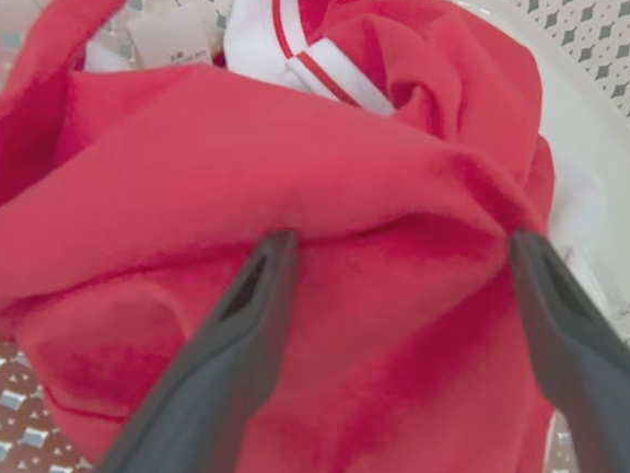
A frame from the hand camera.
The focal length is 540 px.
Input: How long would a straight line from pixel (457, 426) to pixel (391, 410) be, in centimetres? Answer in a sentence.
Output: The real-world distance between pixel (457, 426) and pixel (391, 410) is approximately 1.6 cm.
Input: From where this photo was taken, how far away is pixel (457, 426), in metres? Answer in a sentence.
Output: Pixel (457, 426) is at a depth of 0.126 m.
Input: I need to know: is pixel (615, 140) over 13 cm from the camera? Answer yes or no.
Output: yes
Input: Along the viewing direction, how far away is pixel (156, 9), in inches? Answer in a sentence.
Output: From where the picture was taken, pixel (156, 9) is about 8.0 in away.
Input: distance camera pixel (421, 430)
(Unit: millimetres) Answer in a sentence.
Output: Pixel (421, 430) has a depth from the camera of 128 mm.
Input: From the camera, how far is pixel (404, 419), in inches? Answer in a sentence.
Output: The estimated depth of pixel (404, 419) from the camera is 5.1 in.
